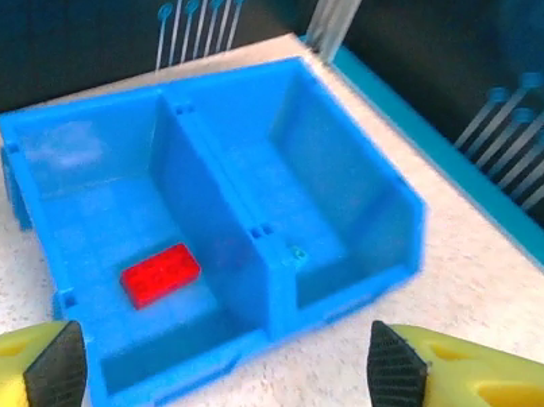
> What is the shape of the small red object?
The small red object is a rectangular block.
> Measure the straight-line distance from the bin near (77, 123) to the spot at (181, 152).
9.3 cm
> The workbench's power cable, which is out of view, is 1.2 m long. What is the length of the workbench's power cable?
1.2 m
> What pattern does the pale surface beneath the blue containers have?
A fine speckled pattern.
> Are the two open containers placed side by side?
Yes, the two open containers are placed side by side.
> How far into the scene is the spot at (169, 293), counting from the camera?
46.6 cm
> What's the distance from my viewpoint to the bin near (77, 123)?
43.4 cm
